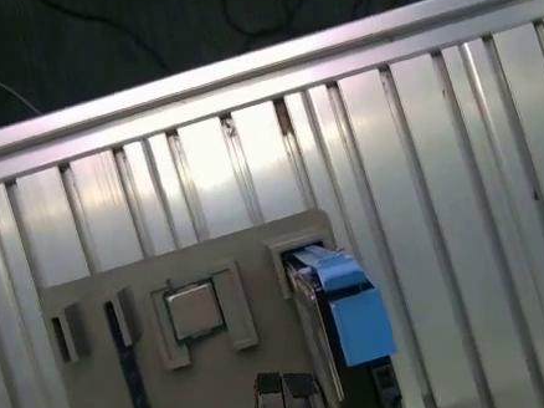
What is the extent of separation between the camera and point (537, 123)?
36.6 cm

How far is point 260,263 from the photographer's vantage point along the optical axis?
1.114 feet

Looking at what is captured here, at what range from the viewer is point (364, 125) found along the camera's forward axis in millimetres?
358

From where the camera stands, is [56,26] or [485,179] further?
[56,26]

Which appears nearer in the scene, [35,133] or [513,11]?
[35,133]

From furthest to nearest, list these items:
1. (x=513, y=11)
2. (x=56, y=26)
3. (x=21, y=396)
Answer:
(x=56, y=26) > (x=513, y=11) > (x=21, y=396)

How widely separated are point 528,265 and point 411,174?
0.11m

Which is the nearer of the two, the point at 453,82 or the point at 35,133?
the point at 35,133

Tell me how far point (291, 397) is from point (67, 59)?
1208 millimetres

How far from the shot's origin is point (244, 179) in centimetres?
35.7

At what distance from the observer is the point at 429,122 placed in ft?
1.19

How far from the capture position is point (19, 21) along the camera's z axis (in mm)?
1160

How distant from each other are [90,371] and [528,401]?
0.31 meters

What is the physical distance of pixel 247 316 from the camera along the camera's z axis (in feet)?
1.08

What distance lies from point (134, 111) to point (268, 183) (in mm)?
110

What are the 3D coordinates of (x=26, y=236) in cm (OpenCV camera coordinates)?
(-17.5, 2.3, 34.3)

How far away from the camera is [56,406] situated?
0.34m

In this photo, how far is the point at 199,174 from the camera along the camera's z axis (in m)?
0.35

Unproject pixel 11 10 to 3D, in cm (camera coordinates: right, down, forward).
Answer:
(-63.0, -46.8, 115.9)

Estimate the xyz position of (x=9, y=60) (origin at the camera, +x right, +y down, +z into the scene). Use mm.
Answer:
(-636, -348, 1159)

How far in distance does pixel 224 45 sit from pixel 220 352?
0.99 m

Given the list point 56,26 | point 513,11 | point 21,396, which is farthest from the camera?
point 56,26

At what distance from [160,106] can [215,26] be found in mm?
908
